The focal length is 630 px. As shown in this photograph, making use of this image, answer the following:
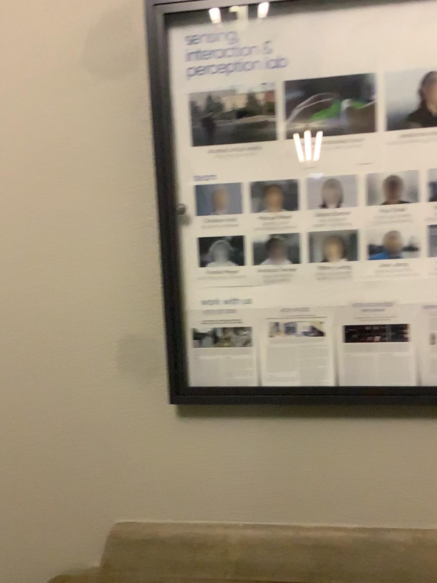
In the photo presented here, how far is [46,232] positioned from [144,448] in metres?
0.71

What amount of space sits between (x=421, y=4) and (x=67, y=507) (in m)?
1.78

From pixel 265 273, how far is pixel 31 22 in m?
0.99

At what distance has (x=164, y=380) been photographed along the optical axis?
1864mm

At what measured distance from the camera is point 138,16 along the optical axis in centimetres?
177

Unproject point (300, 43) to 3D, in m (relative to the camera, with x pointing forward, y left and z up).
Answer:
(1.69, -0.22, 0.66)

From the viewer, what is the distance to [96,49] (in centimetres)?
181

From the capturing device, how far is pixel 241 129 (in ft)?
5.71

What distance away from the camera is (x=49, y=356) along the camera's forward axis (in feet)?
6.35

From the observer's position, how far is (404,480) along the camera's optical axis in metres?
1.76

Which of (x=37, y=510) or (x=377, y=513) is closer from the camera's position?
(x=377, y=513)

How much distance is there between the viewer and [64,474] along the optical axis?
6.45 feet

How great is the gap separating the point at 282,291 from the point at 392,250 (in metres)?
0.32

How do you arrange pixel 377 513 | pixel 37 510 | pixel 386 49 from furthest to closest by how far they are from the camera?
1. pixel 37 510
2. pixel 377 513
3. pixel 386 49

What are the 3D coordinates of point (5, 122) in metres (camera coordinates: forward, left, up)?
(1.89, 0.63, 0.50)

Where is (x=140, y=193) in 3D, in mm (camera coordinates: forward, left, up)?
(1824, 223, 281)

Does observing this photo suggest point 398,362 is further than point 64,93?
No

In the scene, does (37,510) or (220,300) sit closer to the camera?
(220,300)

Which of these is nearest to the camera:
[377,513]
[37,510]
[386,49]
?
[386,49]

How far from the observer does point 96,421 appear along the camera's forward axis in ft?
6.32

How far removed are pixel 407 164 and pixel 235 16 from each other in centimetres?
61

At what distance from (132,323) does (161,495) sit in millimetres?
535

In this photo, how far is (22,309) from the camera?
1.94 meters
